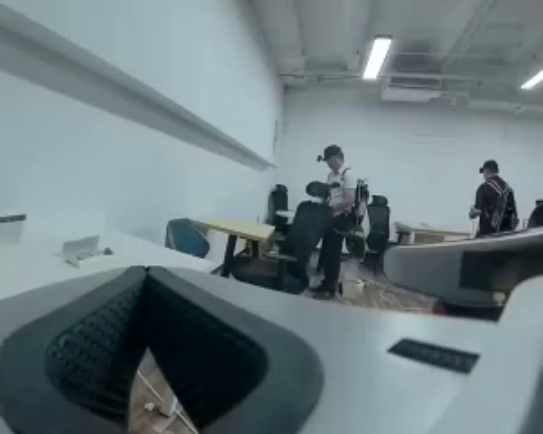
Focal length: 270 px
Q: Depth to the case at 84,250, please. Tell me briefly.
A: I'd estimate 0.71 m.
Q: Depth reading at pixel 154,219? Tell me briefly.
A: Approximately 1.51 m.
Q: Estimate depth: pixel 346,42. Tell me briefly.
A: 3.17 m or so.
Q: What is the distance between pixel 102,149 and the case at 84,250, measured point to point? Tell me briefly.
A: Roughly 0.50 m.
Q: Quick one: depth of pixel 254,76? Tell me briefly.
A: Its depth is about 2.51 m.
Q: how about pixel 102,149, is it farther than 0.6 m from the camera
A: yes
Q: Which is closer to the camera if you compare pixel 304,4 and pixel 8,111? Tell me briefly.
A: Pretty sure it's pixel 8,111.
